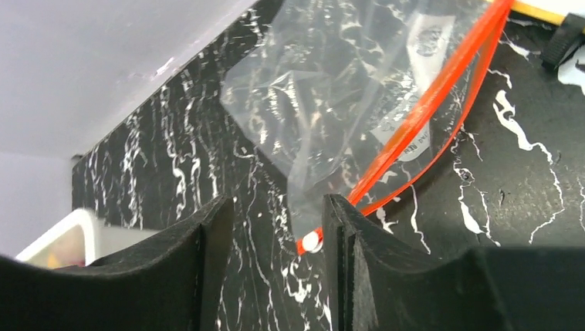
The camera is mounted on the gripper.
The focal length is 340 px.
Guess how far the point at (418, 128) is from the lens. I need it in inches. roughly 8.9 inches
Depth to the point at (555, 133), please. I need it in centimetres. roughly 23.8 centimetres
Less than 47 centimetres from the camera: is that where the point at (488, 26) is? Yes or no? yes
